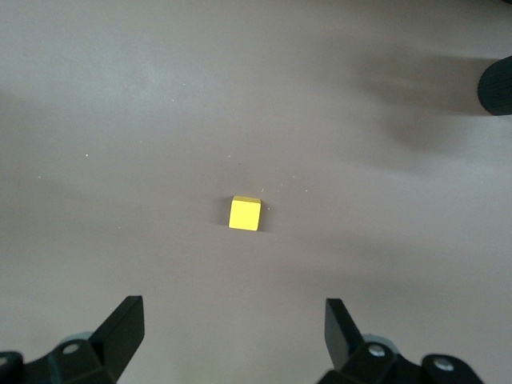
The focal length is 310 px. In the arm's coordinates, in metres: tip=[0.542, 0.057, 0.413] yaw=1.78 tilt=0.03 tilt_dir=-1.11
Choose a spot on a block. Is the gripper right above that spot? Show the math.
Block: pixel (244, 218)
Where the gripper would land: (255, 199)
Offset right in the image ≈ -0.020 m
Offset up in the image ≈ -0.028 m
Image right, in the arm's axes = (cos(yaw), sin(yaw)) = (cos(1.78), sin(1.78)) = (-0.208, 0.978)
Image up, in the arm's axes = (-sin(yaw), cos(yaw)) = (-0.978, -0.208)
Move = offset right × image right + offset up × image up = -0.020 × (-0.208, 0.978) + (-0.028) × (-0.978, -0.208) = (0.032, -0.014) m
Goal = tip + move = (0.542, 0.057) + (0.032, -0.014) = (0.574, 0.043) m
Distance to move = √(0.032² + (-0.014)²) = 0.035 m
Lined up (within 0.02 m)? 0.035 ≥ 0.02, so no
